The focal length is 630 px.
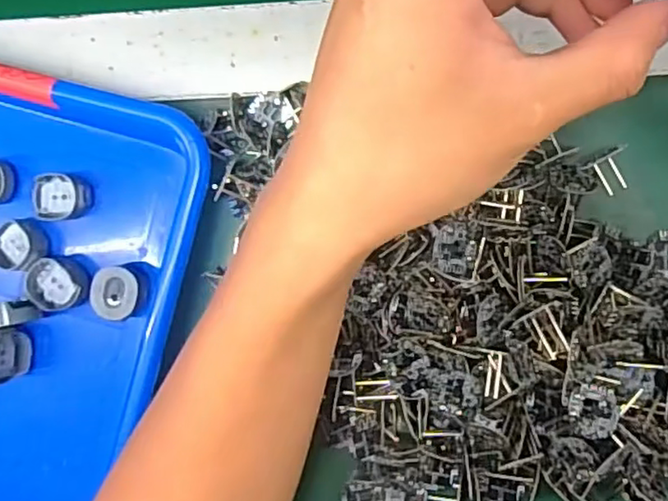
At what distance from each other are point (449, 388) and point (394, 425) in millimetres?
43

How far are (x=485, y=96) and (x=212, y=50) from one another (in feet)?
0.754

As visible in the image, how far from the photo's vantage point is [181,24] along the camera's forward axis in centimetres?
34.7

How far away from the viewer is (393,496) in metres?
0.337

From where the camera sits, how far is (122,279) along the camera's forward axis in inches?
13.71

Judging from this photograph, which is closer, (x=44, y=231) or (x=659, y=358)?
(x=659, y=358)

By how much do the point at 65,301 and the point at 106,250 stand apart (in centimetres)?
3.3

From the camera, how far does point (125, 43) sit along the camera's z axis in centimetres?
35.5

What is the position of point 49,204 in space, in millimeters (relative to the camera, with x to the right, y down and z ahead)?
(-150, -26, 363)

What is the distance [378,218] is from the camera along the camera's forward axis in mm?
174

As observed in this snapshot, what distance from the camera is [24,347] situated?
37.7 cm

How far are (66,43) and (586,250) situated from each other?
0.974 ft

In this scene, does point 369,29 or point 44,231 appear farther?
point 44,231

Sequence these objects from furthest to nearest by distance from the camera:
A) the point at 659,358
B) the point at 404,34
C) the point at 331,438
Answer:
the point at 331,438 > the point at 659,358 > the point at 404,34

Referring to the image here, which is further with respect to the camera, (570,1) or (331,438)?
(331,438)

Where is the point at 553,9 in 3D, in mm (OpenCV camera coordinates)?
(70, -76, 185)

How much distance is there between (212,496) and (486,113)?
17.0cm

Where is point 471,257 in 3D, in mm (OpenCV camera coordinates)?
(68, 3, 300)

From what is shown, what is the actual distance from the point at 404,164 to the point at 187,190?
0.190m

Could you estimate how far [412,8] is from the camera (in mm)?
142

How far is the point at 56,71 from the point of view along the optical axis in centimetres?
36.0

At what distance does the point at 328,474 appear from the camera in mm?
348

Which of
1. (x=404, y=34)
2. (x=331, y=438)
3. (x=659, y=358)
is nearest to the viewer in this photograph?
(x=404, y=34)
